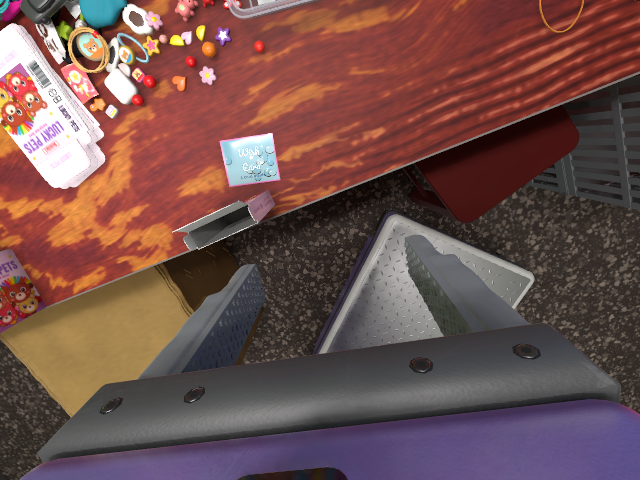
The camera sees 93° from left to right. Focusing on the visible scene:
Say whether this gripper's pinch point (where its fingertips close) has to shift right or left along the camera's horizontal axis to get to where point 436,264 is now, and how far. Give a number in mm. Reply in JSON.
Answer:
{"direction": "right", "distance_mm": 43}

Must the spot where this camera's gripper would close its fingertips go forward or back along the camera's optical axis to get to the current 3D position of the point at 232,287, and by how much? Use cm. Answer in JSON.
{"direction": "back", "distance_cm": 3.0}

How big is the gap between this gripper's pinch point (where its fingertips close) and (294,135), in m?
0.208

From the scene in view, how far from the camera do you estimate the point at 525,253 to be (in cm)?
113.6

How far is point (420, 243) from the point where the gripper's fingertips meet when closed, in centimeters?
5.4

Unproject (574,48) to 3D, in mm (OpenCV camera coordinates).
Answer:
(253, -191, 304)

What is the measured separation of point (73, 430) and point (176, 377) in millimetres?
21

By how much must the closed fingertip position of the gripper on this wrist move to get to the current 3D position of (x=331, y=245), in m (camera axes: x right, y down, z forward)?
(0.036, 0.004, 0.973)

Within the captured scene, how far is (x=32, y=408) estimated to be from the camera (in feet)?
4.824

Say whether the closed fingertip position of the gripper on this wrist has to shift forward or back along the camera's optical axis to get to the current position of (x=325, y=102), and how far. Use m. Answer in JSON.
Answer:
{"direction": "forward", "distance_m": 0.144}

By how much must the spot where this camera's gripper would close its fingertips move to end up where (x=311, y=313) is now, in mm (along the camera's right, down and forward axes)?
(-42, 283, 1065)

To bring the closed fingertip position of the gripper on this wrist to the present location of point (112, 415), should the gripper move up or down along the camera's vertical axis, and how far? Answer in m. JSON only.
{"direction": "down", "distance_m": 0.022}

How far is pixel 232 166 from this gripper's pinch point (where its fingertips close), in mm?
223

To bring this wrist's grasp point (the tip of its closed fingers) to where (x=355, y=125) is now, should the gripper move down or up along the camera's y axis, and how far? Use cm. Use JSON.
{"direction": "up", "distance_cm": 14.2}

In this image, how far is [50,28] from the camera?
30.6 cm

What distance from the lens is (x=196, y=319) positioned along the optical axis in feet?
0.421

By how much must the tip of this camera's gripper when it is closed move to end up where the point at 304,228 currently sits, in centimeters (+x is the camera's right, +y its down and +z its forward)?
(-6.5, -6.0, 95.7)

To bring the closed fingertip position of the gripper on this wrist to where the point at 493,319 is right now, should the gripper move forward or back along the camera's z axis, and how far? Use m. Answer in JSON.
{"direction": "back", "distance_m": 0.096}

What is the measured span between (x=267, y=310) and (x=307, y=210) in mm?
452

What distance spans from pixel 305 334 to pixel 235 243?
477 mm
